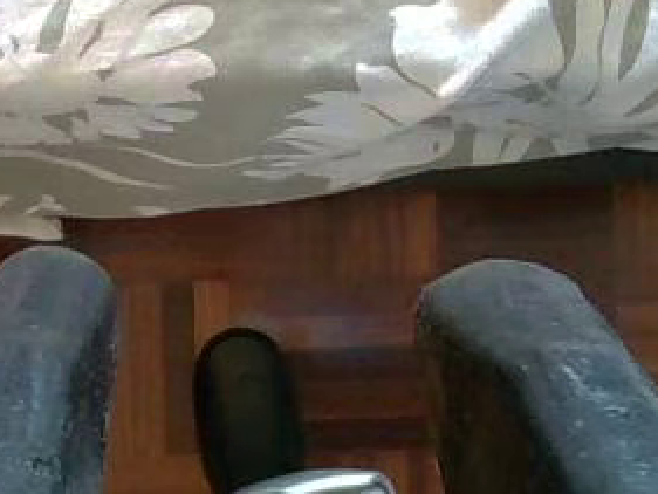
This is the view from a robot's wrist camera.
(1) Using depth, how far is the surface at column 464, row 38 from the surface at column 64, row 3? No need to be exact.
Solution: 11 centimeters
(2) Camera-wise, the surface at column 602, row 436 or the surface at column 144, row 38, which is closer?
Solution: The surface at column 602, row 436
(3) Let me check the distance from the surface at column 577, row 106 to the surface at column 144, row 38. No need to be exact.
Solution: 14 centimeters
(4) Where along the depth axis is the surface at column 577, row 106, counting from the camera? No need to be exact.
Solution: 31 centimeters
